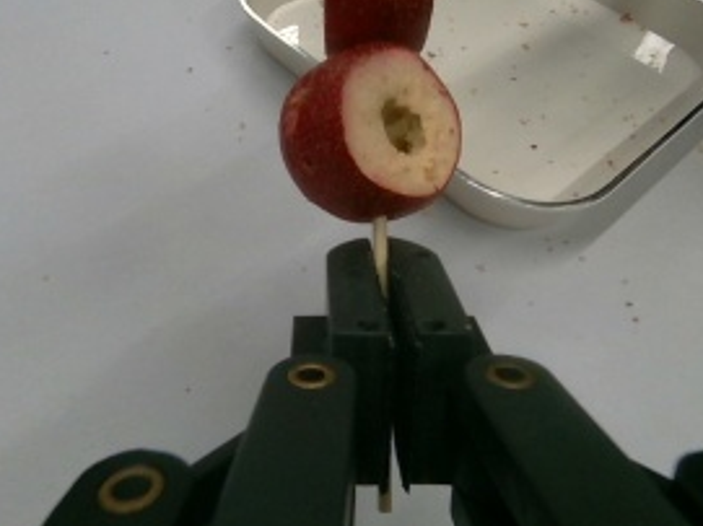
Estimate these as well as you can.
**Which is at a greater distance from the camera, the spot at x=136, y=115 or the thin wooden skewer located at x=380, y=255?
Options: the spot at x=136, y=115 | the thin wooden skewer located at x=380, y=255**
the spot at x=136, y=115

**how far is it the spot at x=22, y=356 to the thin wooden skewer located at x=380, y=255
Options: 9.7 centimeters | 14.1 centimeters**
9.7 centimeters

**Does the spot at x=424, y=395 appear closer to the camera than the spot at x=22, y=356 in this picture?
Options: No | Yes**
Yes

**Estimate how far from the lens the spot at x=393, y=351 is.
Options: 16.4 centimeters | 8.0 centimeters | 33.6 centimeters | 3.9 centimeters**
8.0 centimeters

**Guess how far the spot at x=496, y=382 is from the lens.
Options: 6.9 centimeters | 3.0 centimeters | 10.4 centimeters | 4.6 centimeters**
6.9 centimeters

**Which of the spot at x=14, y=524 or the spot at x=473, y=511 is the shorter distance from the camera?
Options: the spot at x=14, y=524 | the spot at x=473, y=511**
the spot at x=473, y=511

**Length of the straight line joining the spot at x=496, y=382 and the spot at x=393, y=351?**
1.6 centimeters

